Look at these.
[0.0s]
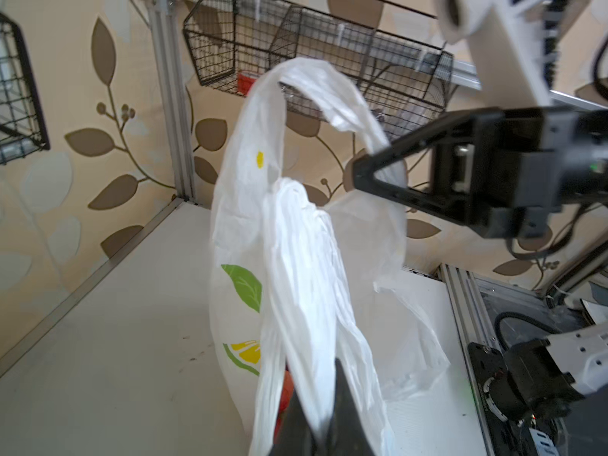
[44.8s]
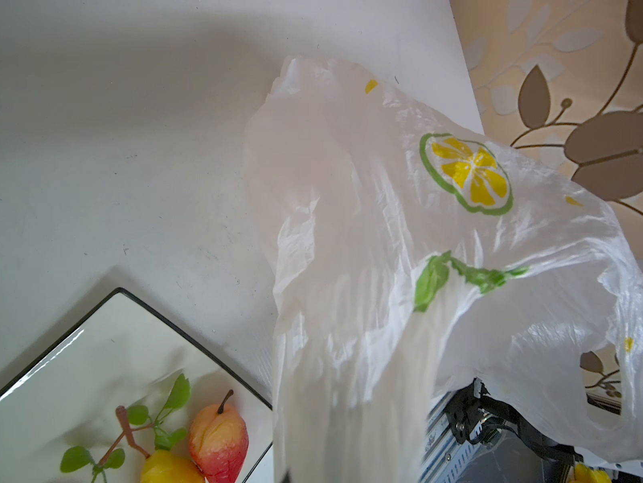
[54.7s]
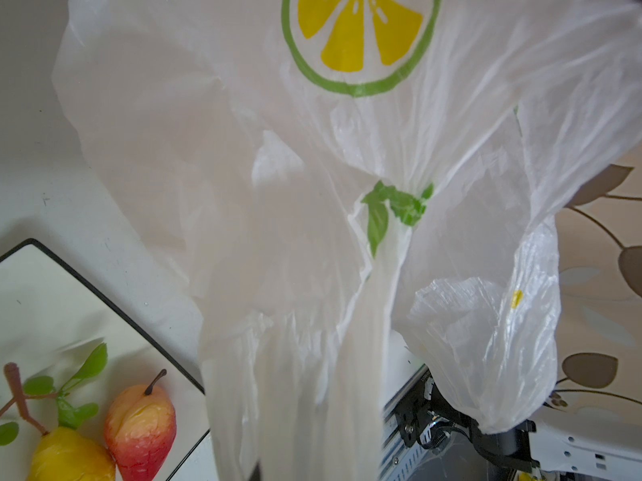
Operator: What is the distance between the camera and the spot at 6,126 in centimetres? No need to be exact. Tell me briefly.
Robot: 19 cm.
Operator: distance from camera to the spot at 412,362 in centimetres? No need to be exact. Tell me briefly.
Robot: Depth: 48 cm.
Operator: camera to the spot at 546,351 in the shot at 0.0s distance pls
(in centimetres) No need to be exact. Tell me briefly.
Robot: Depth: 34 cm.
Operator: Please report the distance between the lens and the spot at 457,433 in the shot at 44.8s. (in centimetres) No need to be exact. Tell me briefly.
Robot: Depth: 45 cm.
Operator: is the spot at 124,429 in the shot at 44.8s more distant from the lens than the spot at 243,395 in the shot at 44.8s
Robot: nope
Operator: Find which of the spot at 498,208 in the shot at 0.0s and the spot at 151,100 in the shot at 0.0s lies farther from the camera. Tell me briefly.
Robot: The spot at 151,100 in the shot at 0.0s, by depth.
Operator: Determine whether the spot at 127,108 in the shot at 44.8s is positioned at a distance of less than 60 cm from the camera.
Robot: yep
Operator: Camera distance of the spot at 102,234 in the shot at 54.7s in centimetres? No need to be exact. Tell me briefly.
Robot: Close to 22 cm.
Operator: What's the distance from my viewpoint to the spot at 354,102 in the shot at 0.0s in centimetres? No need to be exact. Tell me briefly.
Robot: 16 cm, roughly.
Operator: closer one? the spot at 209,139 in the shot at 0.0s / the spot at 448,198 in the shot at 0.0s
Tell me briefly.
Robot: The spot at 448,198 in the shot at 0.0s sits closer.
